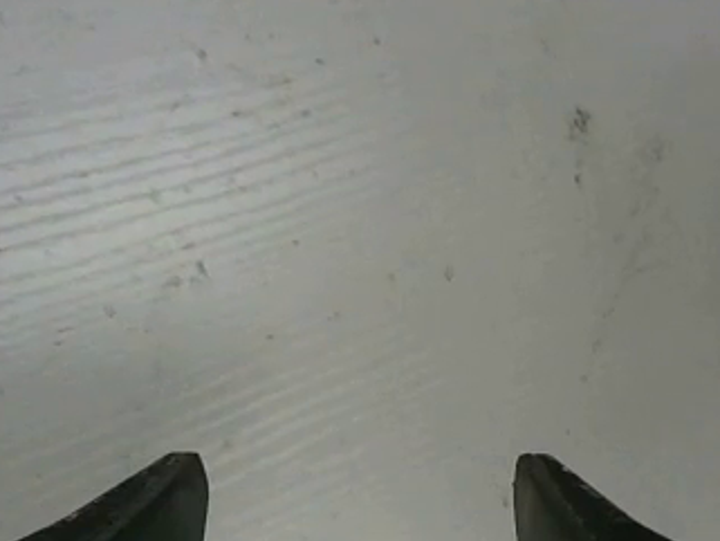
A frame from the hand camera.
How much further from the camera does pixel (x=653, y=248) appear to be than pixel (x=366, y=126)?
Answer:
Roughly 1.8 inches
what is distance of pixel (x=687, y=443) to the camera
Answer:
Roughly 10.7 inches
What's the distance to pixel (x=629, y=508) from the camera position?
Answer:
Roughly 10.0 inches
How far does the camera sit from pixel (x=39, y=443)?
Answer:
Roughly 7.0 inches
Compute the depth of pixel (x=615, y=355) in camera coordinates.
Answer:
Roughly 10.3 inches
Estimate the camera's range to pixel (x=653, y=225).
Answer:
Roughly 11.0 inches
